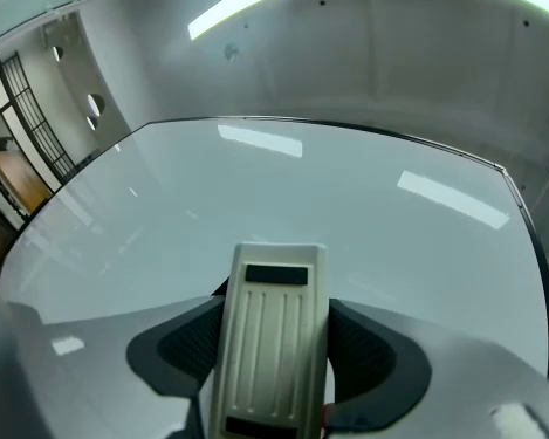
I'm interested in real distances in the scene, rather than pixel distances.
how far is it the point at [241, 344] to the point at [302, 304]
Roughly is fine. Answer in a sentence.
The point at [302, 304] lies at a distance from the point at [241, 344] of about 4 centimetres.
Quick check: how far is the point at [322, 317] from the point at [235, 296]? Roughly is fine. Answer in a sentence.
The distance separating the point at [322, 317] and the point at [235, 296] is roughly 4 centimetres.
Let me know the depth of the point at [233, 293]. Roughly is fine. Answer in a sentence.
The point at [233, 293] has a depth from the camera of 9 centimetres.
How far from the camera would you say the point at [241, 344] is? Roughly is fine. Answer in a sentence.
The point at [241, 344] has a depth from the camera of 7 centimetres.
